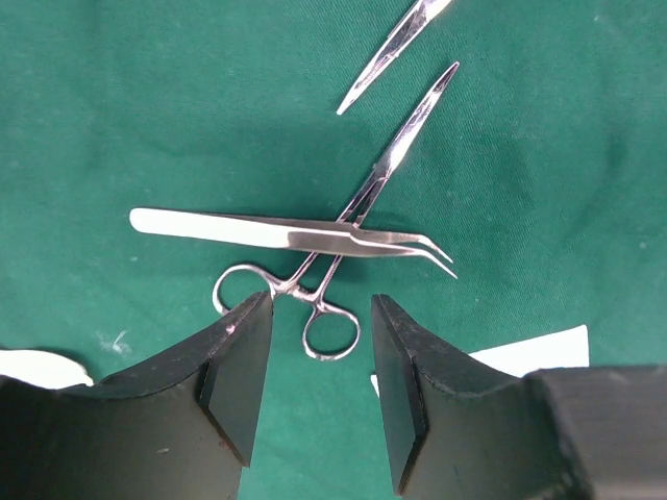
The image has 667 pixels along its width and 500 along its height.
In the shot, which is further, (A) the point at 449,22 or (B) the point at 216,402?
(A) the point at 449,22

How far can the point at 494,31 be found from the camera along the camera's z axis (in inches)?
4.59

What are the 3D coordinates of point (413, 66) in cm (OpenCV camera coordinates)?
(2.3, -5.7, 12.2)

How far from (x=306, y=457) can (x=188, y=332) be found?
97mm

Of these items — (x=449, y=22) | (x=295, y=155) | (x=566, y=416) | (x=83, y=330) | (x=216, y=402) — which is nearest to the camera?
(x=566, y=416)

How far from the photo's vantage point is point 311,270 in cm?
15.8

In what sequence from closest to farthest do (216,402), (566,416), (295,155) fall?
(566,416) < (216,402) < (295,155)

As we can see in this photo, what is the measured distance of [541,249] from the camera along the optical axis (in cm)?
15.0

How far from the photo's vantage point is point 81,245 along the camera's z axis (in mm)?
156

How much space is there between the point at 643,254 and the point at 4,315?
259 millimetres

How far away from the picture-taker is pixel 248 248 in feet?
0.507

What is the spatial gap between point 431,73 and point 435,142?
21 mm

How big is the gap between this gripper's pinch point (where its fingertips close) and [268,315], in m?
0.021

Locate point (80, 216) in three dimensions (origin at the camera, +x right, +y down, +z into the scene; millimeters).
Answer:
(-95, -15, 150)

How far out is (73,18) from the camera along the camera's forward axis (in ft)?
0.388

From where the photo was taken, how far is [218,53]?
12.2 cm

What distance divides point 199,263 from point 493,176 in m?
0.112

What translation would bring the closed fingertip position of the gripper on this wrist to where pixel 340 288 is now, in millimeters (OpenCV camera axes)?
(7, -3, 13)

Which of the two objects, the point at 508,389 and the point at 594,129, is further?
the point at 594,129

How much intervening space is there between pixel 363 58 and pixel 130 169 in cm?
8.7

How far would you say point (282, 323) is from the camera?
17.2 centimetres

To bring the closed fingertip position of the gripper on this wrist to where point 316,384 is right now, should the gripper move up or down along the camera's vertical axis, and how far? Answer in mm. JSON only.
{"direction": "down", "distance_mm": 44}

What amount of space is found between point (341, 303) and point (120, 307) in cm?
9.3

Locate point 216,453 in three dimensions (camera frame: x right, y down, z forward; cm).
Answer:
(-2.8, 4.6, 9.5)

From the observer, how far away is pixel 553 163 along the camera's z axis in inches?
5.30

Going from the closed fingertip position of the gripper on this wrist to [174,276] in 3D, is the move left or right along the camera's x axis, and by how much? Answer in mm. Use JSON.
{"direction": "left", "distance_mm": 59}

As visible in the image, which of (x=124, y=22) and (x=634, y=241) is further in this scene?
(x=634, y=241)
